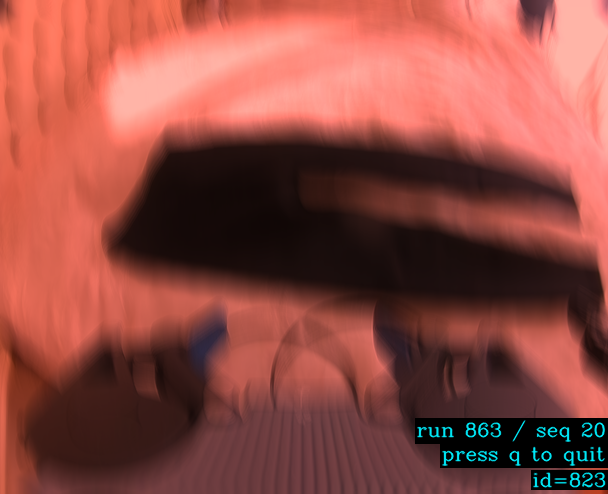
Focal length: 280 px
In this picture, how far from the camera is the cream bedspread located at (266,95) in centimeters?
Relative to the camera, the cream bedspread located at (266,95) sits at a depth of 56.7 centimeters.

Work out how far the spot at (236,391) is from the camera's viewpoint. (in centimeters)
From the look of it, the spot at (236,391) is 27.2 centimeters from the camera.

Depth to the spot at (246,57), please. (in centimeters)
The spot at (246,57) is at a depth of 72.5 centimeters.

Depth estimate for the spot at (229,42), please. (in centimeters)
Looking through the camera, the spot at (229,42) is about 82.9 centimeters away.

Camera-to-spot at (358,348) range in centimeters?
The spot at (358,348) lies at roughly 28.5 centimeters from the camera.

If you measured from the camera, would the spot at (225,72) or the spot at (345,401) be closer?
Of the two, the spot at (225,72) and the spot at (345,401), the one nearest the camera is the spot at (345,401).

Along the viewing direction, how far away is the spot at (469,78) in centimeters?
The spot at (469,78) is at a depth of 55.5 centimeters.

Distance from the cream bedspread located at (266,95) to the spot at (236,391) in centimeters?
Measured in 3D, the distance from the spot at (236,391) to the cream bedspread located at (266,95) is 58.6 centimeters.

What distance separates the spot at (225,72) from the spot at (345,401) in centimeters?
Measured in 3D, the distance from the spot at (225,72) to the spot at (345,401) is 87.3 centimeters.

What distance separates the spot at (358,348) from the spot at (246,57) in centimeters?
The distance of the spot at (358,348) from the spot at (246,57) is about 87.5 centimeters.

